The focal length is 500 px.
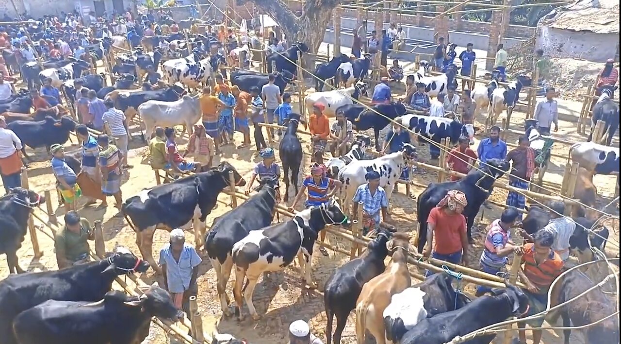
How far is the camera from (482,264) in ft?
20.9

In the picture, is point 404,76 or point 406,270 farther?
point 404,76

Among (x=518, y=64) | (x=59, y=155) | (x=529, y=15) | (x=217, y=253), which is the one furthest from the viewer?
(x=529, y=15)

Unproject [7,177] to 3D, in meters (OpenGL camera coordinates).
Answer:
(-5.64, -0.10, -9.39)

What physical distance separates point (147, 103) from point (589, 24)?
14.5 meters

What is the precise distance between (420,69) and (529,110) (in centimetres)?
385

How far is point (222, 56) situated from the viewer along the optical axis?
18656 millimetres

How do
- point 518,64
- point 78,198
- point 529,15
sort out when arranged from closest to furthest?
1. point 78,198
2. point 518,64
3. point 529,15

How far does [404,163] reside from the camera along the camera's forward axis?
9.33 m

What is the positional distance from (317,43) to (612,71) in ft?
35.5

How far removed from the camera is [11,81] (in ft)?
62.9

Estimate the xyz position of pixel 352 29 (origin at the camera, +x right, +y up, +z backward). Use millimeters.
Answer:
(2511, 8521, -30188)

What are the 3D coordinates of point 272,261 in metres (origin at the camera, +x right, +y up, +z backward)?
(-0.50, -1.16, -6.56)

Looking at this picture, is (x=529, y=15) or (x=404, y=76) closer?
(x=404, y=76)

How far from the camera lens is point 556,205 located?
6.71m

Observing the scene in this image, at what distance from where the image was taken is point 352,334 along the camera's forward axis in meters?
6.59

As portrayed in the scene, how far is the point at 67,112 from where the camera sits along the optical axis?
1365 centimetres

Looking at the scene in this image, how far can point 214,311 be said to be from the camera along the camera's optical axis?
7055 millimetres

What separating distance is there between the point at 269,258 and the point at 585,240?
4.06m

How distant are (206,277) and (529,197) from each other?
192 inches

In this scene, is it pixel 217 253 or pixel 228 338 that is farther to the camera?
pixel 217 253

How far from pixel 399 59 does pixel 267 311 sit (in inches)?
751

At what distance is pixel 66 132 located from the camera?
40.3 ft
